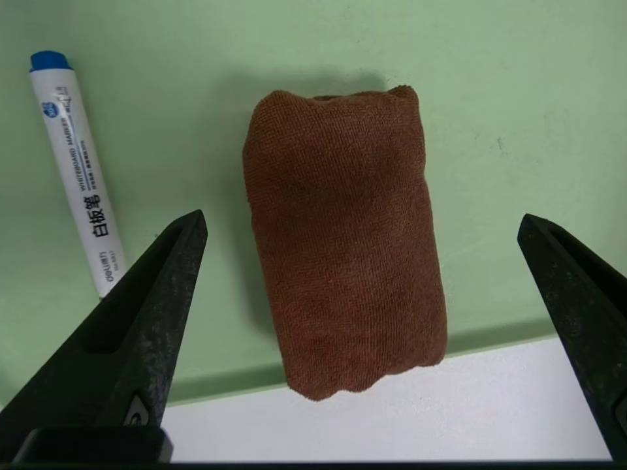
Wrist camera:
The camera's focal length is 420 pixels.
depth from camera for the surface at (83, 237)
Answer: 190 mm
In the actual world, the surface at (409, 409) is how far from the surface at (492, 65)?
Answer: 201 mm
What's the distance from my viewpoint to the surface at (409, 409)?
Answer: 252 mm
